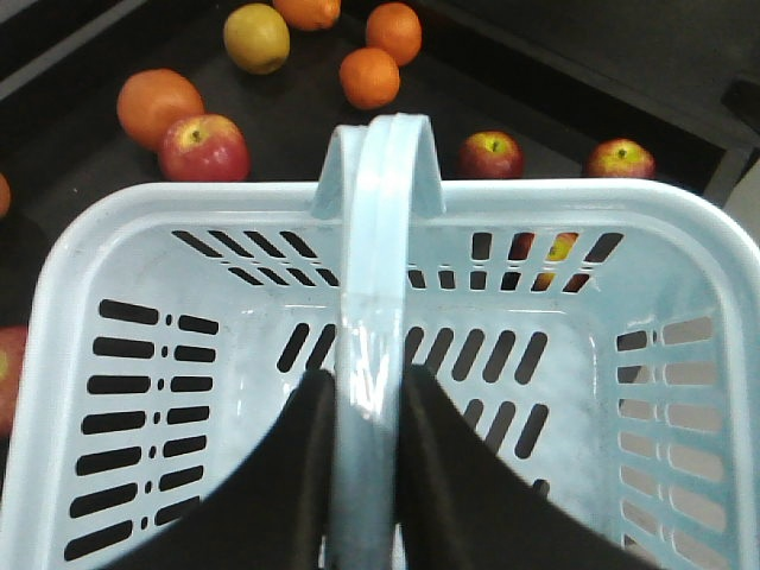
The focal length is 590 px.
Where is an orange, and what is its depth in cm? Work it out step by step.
Pixel: (157, 97)
Opposite edges: (123, 129), (186, 78)
Apparent size = √((186 - 123)² + (129 - 78)²) = 81 px
Real size ≈ 8.7 cm
Distance from the camera = focal length × real size / apparent size = 590 × 8.7 / 81 = 63.4 cm
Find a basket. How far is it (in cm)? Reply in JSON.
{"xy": [600, 361], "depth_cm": 32.2}
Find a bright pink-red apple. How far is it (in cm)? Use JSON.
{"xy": [619, 157], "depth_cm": 58.4}
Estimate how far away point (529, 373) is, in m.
0.327
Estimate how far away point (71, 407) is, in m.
0.227
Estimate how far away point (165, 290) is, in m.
0.282
